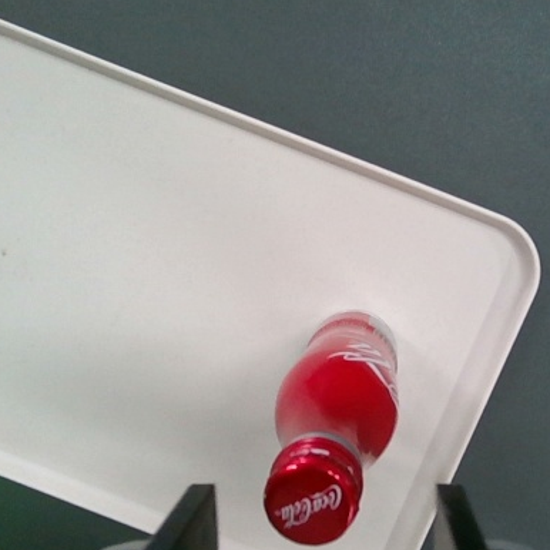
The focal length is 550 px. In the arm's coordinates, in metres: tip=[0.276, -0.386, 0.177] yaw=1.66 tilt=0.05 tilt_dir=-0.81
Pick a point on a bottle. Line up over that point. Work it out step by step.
Bottle: pixel (338, 395)
Going straight down, the gripper lands at: (318, 507)
Offset right in the image ≈ 0.003 m
Offset up in the image ≈ 0.018 m
Image right, in the arm's axes = (cos(yaw), sin(yaw)) = (cos(1.66), sin(1.66)) = (-0.089, 0.996)
Image up, in the arm's axes = (-sin(yaw), cos(yaw)) = (-0.996, -0.089)
Move = offset right · image right + offset up · image up = 0.003 · (-0.089, 0.996) + 0.018 · (-0.996, -0.089) = (-0.018, 0.001) m
New position = tip + move = (0.276, -0.386) + (-0.018, 0.001) = (0.258, -0.385) m
Distance to move = √((-0.018)² + 0.001²) = 0.018 m
Lined up before moving (within 0.02 m)? 0.018 < 0.02, so yes
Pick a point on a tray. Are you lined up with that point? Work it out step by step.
Tray: pixel (123, 252)
Going straight down, the gripper lands at: (318, 507)
Offset right in the image ≈ -0.134 m
Offset up in the image ≈ 0.065 m
Image right, in the arm's axes = (cos(yaw), sin(yaw)) = (cos(1.66), sin(1.66)) = (-0.089, 0.996)
Image up, in the arm's axes = (-sin(yaw), cos(yaw)) = (-0.996, -0.089)
Move = offset right · image right + offset up · image up = -0.134 · (-0.089, 0.996) + 0.065 · (-0.996, -0.089) = (-0.053, -0.139) m
New position = tip + move = (0.276, -0.386) + (-0.053, -0.139) = (0.223, -0.525) m
Distance to move = √((-0.053)² + (-0.139)²) = 0.149 m
Lined up (within 0.02 m)? 0.149 ≥ 0.02, so no
